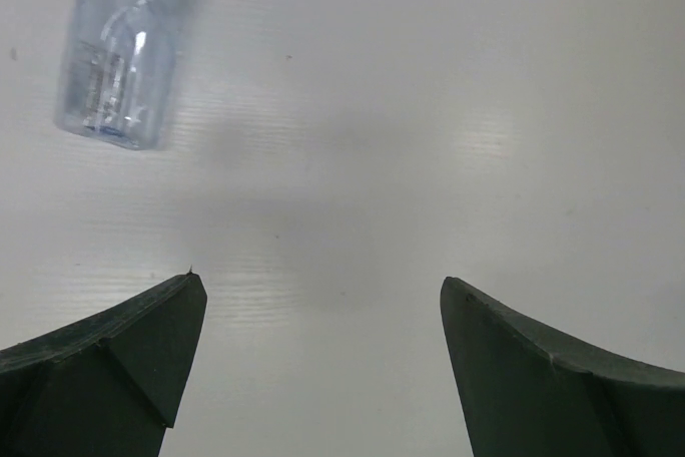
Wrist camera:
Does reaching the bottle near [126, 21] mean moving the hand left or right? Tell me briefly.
Easy: left.
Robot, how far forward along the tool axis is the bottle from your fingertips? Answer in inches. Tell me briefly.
Roughly 5.9 inches ahead of the tips.
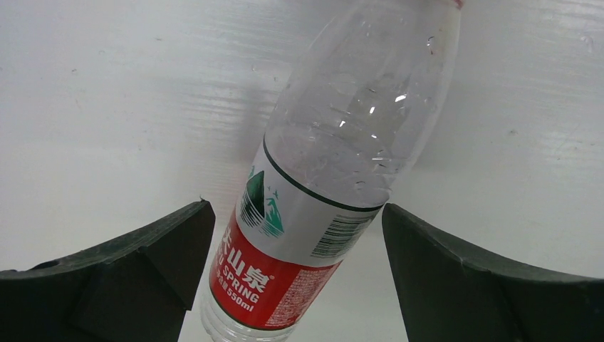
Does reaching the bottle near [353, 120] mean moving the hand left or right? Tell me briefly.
Easy: right.
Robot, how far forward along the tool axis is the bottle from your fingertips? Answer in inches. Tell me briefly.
Roughly 0.5 inches ahead of the tips.
